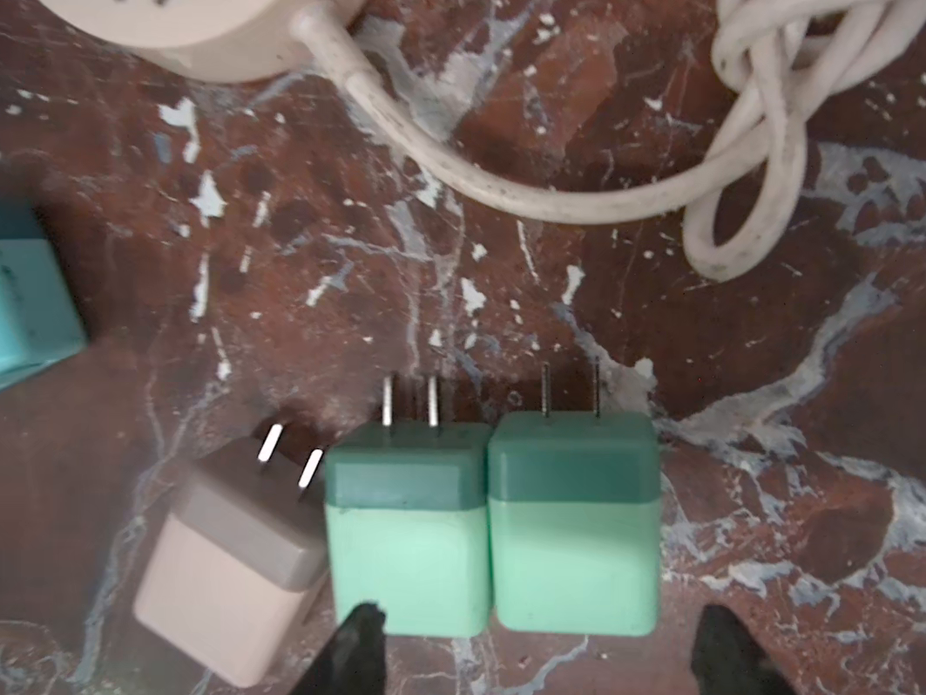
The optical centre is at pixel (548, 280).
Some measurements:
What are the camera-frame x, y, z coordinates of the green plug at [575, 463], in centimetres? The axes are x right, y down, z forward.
(1.0, 3.7, 14.0)
